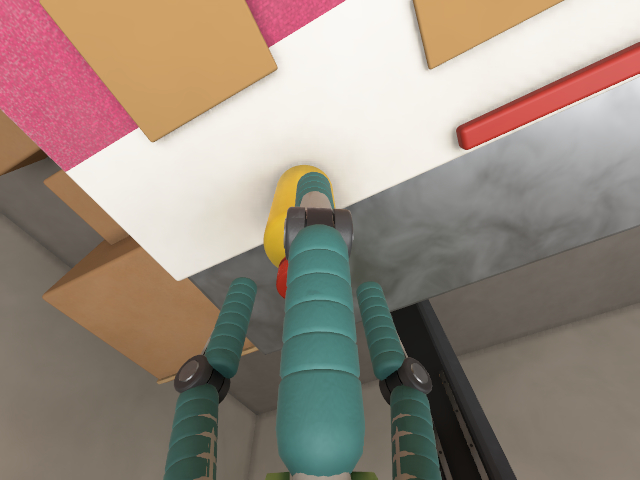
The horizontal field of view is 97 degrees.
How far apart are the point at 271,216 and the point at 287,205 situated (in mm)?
13

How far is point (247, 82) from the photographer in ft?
0.687

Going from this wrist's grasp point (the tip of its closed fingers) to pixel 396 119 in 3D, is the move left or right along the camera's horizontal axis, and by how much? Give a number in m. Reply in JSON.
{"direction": "right", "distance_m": 0.068}

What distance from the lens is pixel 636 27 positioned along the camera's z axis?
20.4 cm

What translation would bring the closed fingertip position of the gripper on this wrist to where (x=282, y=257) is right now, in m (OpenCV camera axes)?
(-0.018, -0.004, 0.042)

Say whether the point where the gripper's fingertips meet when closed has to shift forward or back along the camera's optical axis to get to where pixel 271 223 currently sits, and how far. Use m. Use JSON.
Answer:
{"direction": "forward", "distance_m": 0.050}

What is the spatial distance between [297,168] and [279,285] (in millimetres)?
121

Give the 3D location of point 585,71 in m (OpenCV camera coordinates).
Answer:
(0.196, -0.124, 0.208)

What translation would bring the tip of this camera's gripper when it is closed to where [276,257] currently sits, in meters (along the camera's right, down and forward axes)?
(-0.022, -0.004, 0.047)

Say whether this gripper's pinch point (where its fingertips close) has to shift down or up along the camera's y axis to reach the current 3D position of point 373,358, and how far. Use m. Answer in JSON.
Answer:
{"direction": "down", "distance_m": 0.034}

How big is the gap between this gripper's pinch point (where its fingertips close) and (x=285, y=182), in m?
0.113

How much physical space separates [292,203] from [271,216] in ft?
0.055

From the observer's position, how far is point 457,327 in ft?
5.017

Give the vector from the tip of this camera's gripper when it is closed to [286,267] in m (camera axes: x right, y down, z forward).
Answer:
(-0.013, 0.000, 0.023)

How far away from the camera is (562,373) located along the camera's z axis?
4.554 feet

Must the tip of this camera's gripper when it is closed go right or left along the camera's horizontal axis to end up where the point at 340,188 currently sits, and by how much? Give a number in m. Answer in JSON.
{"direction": "right", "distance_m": 0.024}

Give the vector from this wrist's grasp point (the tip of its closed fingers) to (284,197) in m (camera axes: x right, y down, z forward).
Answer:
(-0.020, -0.045, 0.068)

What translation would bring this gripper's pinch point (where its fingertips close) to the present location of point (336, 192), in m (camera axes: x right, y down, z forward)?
(0.021, -0.060, 0.136)

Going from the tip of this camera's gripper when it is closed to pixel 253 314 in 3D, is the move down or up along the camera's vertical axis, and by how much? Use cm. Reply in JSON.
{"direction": "down", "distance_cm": 8.3}

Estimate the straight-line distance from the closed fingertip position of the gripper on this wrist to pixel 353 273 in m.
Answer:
0.213
